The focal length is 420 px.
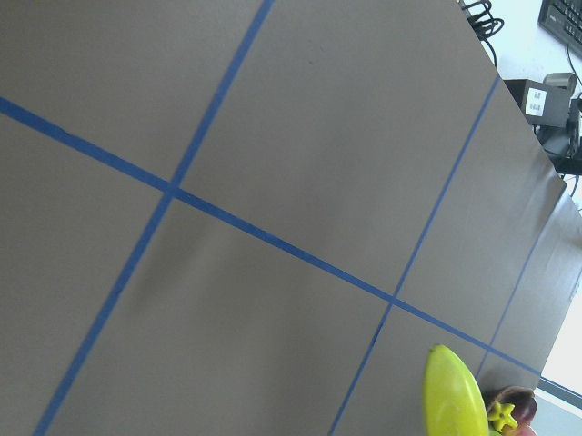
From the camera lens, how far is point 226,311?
45.1cm

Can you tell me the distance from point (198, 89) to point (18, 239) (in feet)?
0.62

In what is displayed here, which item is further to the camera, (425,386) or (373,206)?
(373,206)

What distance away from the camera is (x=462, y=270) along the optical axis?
739 millimetres

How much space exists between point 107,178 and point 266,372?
29.6 centimetres

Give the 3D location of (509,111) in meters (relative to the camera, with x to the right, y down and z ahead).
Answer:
(0.370, -0.184, 0.714)

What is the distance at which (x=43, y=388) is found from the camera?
35.2 centimetres

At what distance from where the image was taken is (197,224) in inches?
16.01

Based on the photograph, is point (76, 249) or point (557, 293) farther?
point (557, 293)

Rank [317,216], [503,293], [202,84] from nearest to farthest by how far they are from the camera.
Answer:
[202,84] → [317,216] → [503,293]

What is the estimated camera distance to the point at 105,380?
1.264ft

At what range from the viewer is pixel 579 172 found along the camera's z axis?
3.367 feet

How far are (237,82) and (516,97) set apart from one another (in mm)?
657

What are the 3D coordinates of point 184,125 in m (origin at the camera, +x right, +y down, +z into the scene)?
(-0.095, -0.084, 0.377)

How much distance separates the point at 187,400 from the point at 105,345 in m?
0.12

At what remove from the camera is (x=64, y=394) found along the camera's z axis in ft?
1.20

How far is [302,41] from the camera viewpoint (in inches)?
17.00

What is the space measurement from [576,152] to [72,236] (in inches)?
46.82

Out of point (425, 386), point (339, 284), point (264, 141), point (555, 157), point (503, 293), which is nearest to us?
point (425, 386)

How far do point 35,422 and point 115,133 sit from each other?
9.98 inches

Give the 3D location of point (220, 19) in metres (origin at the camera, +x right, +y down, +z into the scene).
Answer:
(-0.063, -0.178, 0.375)

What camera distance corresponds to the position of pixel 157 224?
0.38m
